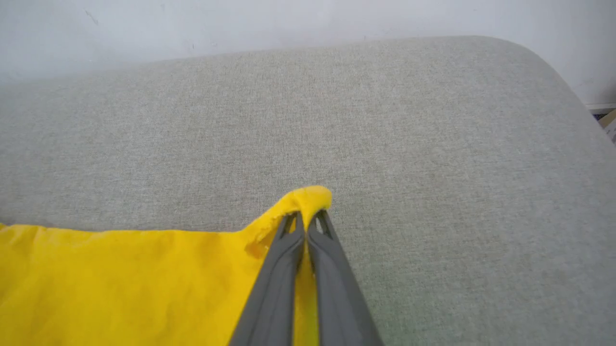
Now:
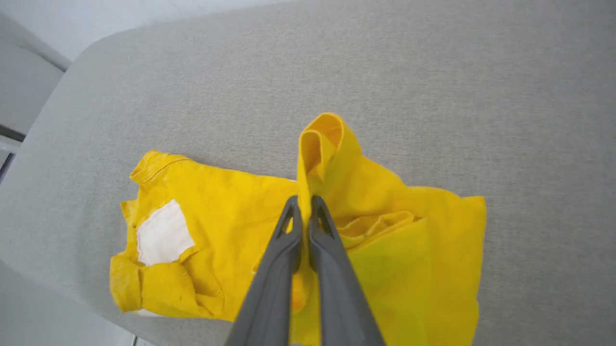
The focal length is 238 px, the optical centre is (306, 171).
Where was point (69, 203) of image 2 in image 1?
out of view
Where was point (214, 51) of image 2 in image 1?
out of view
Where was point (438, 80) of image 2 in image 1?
[248, 211]
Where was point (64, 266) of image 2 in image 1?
out of view
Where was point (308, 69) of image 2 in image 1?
[63, 199]
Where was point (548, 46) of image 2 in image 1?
[388, 139]
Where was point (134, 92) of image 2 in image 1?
out of view
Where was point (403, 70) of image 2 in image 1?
[200, 196]
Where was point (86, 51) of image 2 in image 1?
out of view
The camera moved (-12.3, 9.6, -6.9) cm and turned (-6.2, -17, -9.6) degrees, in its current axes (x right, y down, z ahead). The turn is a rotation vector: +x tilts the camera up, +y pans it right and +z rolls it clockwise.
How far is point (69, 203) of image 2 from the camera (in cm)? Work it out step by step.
In image 1: out of view, so can't triangulate
Estimated depth: about 31.1 cm
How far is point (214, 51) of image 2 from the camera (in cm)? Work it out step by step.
In image 1: out of view, so can't triangulate
Estimated depth: about 34.5 cm
